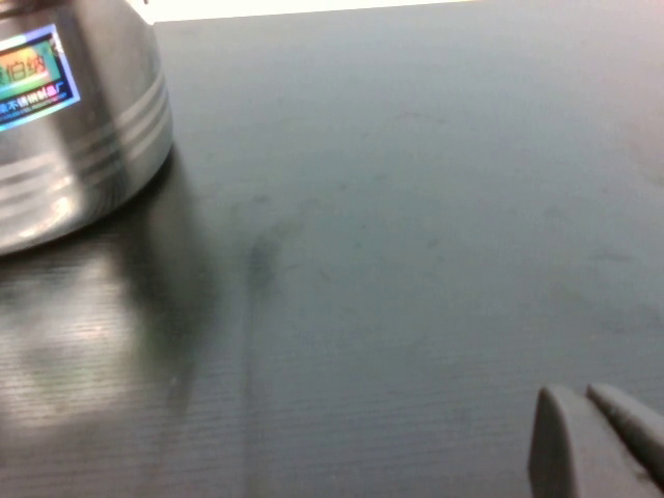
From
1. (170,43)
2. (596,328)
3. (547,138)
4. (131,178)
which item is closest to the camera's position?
(596,328)

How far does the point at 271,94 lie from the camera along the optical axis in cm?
45.6

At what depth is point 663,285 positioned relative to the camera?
1.046ft

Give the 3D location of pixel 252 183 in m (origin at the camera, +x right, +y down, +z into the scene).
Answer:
(-0.046, -0.047, 0.375)

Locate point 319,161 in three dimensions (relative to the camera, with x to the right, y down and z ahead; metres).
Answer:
(-0.007, -0.064, 0.394)

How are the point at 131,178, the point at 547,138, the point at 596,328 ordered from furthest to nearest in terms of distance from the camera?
the point at 547,138, the point at 131,178, the point at 596,328

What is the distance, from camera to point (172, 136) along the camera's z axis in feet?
1.345

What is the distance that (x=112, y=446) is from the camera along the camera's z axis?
246 mm

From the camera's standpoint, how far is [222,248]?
1.085 ft

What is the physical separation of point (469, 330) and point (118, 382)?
0.158 meters

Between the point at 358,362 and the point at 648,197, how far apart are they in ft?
0.704

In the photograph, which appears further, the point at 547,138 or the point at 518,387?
the point at 547,138

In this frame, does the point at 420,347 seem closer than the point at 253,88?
Yes

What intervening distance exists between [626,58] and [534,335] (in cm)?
32.7

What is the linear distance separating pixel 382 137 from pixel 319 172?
0.057 m

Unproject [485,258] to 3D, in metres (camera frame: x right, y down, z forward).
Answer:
(0.081, -0.002, 0.331)

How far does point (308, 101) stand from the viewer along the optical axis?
45.0 cm

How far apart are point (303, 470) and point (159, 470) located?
5.4 centimetres

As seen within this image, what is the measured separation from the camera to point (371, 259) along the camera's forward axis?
0.328 meters

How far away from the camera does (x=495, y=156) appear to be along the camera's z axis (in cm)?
39.9

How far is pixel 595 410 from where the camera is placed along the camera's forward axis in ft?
0.361

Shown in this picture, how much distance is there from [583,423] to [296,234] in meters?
0.249
